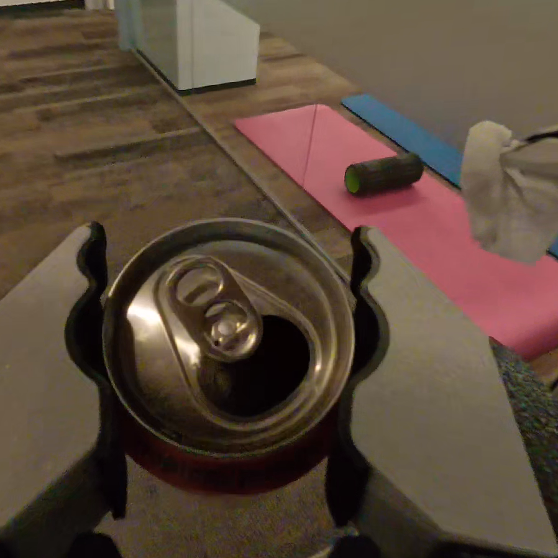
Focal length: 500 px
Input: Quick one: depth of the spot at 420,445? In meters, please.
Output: 0.076 meters
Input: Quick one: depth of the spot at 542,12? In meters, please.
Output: 1.045 meters
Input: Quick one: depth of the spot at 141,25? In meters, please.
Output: 3.156 meters
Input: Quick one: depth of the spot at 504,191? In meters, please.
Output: 0.326 meters
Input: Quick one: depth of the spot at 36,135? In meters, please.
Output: 2.431 meters
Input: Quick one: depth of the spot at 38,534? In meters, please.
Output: 0.061 meters
